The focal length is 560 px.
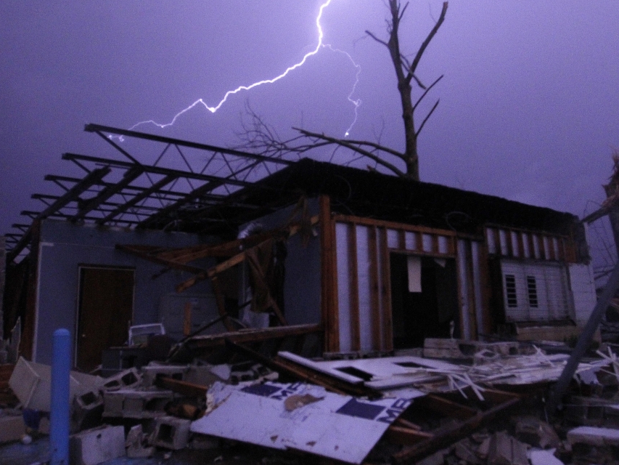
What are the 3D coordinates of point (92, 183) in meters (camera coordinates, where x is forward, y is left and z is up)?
(9.85, 3.79, 0.86)

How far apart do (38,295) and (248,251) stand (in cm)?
505

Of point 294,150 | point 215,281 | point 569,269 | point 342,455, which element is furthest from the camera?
point 294,150

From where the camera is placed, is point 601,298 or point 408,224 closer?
point 601,298

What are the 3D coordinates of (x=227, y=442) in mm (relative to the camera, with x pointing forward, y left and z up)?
(6508, 941, -2413)

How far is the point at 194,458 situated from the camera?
617 centimetres

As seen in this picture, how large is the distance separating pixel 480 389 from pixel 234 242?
21.3ft

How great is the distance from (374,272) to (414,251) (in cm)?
120

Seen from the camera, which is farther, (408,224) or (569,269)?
(569,269)

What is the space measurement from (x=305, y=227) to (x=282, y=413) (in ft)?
16.8

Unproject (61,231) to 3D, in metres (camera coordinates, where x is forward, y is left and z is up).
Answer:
(12.76, 5.61, 0.03)

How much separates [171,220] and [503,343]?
8.32m

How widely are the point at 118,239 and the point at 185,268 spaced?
2126mm

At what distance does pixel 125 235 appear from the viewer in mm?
13737

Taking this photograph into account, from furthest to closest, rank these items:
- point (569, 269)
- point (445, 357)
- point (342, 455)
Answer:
point (569, 269)
point (445, 357)
point (342, 455)

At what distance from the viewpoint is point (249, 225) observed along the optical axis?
12.6m

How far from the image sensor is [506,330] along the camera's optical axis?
483 inches

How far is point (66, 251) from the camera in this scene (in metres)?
12.8

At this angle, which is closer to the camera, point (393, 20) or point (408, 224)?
point (408, 224)

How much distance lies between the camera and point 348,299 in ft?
34.4

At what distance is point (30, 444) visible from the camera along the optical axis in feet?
24.1

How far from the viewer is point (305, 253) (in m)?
10.9

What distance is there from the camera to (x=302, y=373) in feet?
23.2
